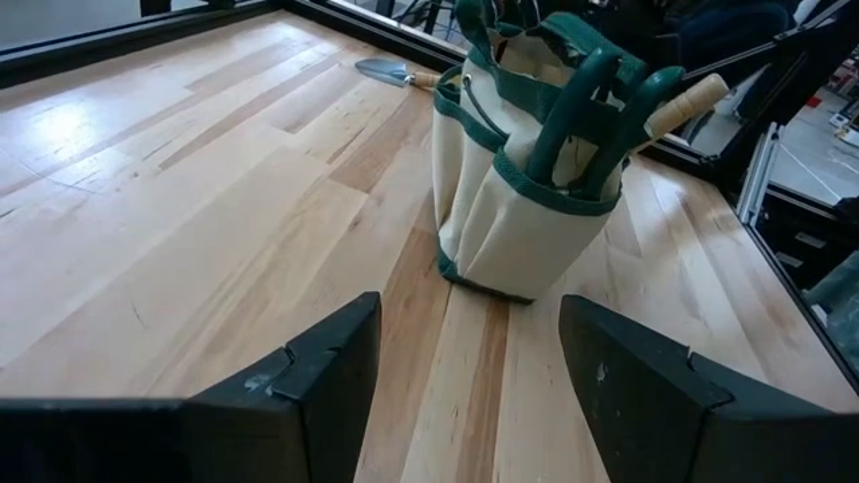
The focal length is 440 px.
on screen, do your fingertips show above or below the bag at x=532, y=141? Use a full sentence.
In the picture, the fingertips are below the bag at x=532, y=141.

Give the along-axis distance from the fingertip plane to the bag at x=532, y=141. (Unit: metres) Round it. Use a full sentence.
The along-axis distance from the fingertips to the bag at x=532, y=141 works out to 0.14m.

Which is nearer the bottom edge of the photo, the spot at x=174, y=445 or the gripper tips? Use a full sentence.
The spot at x=174, y=445 is closer to the bottom edge than the gripper tips.

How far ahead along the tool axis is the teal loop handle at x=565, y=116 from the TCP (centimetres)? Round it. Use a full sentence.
Depth-wise, along the approach, the teal loop handle at x=565, y=116 lies in front of the fingers by 12cm.

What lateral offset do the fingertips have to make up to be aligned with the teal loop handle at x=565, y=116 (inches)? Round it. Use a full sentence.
Measured left/right from the fingertips, the teal loop handle at x=565, y=116 sits 2in right.

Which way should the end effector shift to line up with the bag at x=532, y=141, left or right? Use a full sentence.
To bring the tool in line with the bag at x=532, y=141, nudge it right.

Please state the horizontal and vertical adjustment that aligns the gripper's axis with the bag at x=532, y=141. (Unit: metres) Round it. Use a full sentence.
The sideways and vertical offset from the gripper's axis to the bag at x=532, y=141 is 0.04m right and 0.03m up.

